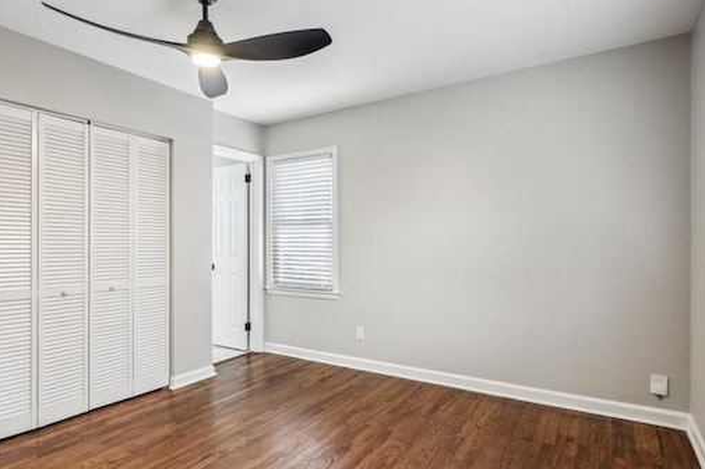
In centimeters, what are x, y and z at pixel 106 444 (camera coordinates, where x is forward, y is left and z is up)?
(257, 152, -130)

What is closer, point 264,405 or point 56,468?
point 56,468

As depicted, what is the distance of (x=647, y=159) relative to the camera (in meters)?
2.74

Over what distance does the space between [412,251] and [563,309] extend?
4.22 feet

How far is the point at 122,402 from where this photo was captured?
3222 mm

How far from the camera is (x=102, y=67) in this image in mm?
3073

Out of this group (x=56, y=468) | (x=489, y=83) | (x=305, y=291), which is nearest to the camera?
(x=56, y=468)

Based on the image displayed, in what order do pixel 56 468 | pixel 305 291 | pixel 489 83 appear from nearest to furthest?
pixel 56 468
pixel 489 83
pixel 305 291

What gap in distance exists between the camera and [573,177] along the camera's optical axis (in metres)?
3.00

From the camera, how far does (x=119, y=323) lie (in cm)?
323

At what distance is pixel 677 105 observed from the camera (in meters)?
2.65

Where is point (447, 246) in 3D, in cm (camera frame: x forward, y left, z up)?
(354, -82, -10)

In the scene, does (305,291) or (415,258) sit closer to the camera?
(415,258)

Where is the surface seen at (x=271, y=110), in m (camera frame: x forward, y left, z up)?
(4.19, 0.82, 1.26)

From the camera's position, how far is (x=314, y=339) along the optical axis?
4.35 m

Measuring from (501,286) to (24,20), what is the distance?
3.68 m

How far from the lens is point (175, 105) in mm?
3577

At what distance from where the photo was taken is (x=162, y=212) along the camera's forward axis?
3542 millimetres

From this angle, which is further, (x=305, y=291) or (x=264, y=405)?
(x=305, y=291)

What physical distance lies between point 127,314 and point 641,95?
4.08 m

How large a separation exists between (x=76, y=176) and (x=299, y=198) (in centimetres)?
206

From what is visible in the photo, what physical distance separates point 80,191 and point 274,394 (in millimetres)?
2125

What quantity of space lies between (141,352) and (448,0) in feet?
11.1
